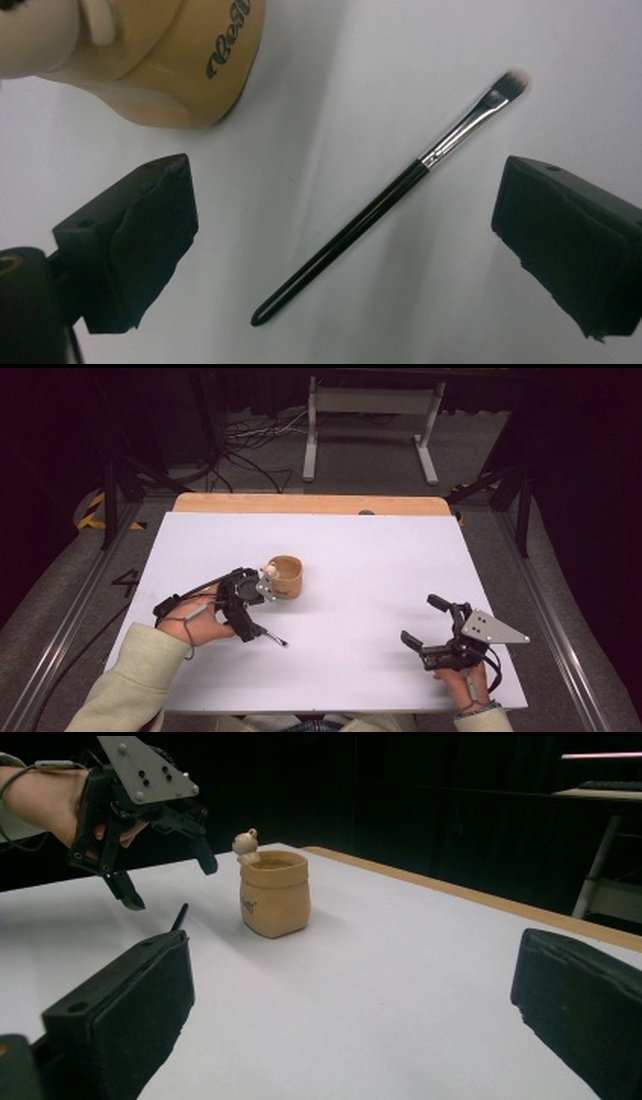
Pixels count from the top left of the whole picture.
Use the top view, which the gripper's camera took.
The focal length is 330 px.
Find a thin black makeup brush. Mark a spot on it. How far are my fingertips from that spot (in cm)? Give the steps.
Where the fingertips would meet: pixel (350, 187), depth: about 11.2 cm
Thin black makeup brush: pixel (387, 200), depth: about 13.9 cm
Forward = object depth - fingertip depth = 13.9 - 11.2 = 2.7 cm
Right of the fingertips: about 1.8 cm
Down from the fingertips: about 0.6 cm
Distance = sqrt(forward^2 + right^2 + down^2) = sqrt(2.7^2 + 1.8^2 + 0.6^2) = 3.3 cm
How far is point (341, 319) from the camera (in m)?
0.15
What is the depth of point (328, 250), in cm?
14.5
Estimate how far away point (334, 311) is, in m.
0.15
